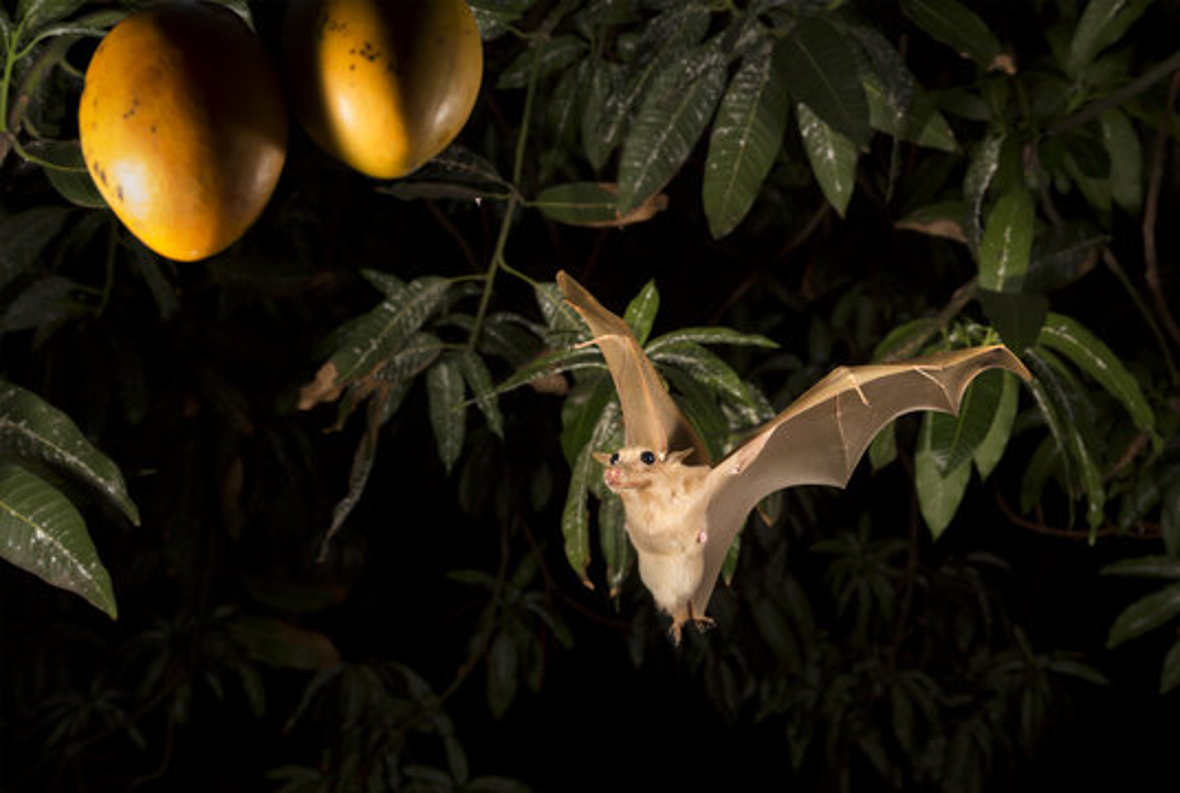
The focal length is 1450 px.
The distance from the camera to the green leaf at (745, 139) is 1.046m.
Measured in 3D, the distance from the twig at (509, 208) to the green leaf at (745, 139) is 0.201m.
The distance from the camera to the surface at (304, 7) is 0.644m.
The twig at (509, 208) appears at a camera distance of 1.138m.
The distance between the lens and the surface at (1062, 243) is 1.234m.
